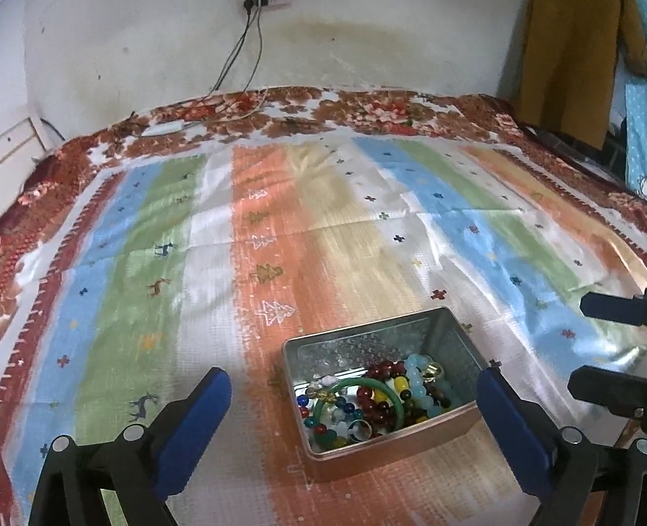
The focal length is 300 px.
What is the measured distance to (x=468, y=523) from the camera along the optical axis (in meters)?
0.136

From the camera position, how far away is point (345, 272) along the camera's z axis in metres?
0.368

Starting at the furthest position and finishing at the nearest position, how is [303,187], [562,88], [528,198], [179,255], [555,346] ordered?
[562,88]
[528,198]
[303,187]
[179,255]
[555,346]

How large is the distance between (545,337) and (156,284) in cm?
47.9

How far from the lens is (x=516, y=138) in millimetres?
944

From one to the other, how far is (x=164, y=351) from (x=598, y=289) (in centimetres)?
62.5

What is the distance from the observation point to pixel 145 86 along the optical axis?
81.7 cm

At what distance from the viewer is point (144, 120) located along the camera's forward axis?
845 mm

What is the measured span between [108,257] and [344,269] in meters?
0.357

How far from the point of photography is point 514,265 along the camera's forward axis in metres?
0.392

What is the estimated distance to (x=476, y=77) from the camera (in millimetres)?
1070

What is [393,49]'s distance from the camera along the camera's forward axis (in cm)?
95.4

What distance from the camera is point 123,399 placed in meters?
0.218

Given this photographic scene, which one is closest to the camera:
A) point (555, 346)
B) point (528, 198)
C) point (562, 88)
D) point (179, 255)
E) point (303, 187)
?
point (555, 346)

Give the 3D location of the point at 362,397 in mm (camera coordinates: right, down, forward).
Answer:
(31, 112, 235)

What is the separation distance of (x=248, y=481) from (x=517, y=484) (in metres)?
0.211

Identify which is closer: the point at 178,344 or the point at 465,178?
the point at 178,344

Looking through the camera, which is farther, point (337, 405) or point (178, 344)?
point (178, 344)

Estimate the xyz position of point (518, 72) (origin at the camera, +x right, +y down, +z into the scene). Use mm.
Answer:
(916, -971, 1050)

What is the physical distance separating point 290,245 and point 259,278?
0.241 feet

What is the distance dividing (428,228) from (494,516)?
39.2 centimetres

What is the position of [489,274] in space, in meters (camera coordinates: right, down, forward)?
(0.225, 0.013, 0.372)

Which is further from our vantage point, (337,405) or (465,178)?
(465,178)
